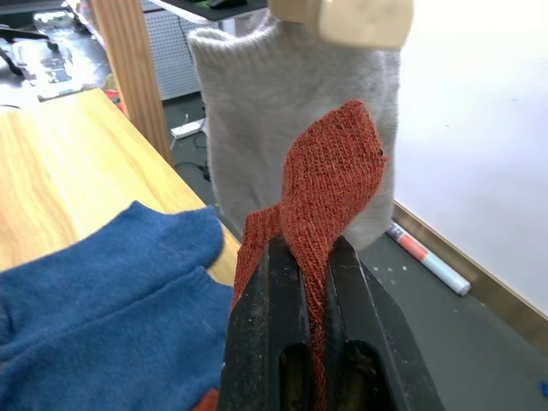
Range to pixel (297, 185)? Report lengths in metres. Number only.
0.080
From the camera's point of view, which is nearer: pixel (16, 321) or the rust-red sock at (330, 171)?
rust-red sock at (330, 171)
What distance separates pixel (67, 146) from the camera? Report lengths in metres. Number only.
0.348
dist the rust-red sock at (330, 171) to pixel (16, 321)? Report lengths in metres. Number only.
0.226
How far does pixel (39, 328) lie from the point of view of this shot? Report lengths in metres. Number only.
0.199
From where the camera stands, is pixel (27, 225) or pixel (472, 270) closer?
pixel (27, 225)
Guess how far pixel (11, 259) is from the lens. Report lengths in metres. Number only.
0.246
